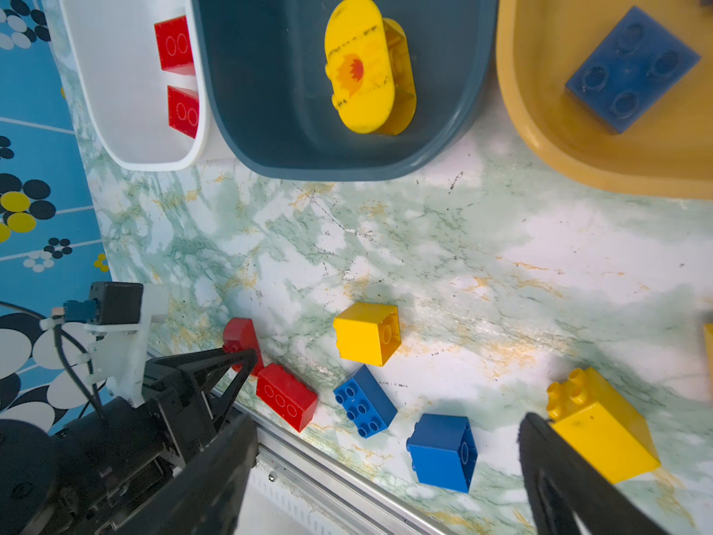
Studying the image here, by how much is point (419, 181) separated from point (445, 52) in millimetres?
69

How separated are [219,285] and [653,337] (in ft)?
1.253

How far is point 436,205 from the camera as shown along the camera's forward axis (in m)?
0.193

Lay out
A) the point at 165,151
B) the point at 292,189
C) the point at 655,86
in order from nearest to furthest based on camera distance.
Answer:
the point at 655,86 → the point at 292,189 → the point at 165,151

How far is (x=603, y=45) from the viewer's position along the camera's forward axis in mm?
113

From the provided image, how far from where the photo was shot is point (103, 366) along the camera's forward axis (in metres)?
0.267

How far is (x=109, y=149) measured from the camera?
275mm

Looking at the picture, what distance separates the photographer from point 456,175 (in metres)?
0.181

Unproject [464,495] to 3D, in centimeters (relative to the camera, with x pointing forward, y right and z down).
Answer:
(24.5, 9.1, 17.7)

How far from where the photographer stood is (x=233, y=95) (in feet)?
0.628

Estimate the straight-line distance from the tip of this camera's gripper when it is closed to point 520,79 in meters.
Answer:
0.124

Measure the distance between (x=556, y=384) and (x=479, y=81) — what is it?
0.167 meters

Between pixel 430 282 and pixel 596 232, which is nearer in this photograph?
pixel 596 232

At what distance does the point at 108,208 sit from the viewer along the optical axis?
18.48 inches

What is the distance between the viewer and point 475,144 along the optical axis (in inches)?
6.72

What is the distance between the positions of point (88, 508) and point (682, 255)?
0.392m

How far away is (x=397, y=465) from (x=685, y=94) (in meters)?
0.310

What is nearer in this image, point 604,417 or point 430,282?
point 604,417

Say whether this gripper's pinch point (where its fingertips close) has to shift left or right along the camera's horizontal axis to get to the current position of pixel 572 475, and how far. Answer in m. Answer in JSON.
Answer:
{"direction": "right", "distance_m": 0.043}

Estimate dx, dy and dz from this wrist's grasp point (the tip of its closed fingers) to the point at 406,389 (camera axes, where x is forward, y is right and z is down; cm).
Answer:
(15.4, 3.5, 4.7)

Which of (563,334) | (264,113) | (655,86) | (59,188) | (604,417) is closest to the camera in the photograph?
(655,86)

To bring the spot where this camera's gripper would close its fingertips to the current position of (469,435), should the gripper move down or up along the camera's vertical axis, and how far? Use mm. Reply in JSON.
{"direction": "down", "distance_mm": 70}

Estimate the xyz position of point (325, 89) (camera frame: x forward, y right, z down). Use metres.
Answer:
(0.212, -0.021, -0.118)

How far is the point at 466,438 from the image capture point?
21.7 cm

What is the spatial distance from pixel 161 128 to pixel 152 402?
0.239 metres

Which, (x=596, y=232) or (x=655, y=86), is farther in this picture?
(x=596, y=232)

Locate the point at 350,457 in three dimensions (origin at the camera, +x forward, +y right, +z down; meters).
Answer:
(0.315, -0.005, 0.184)
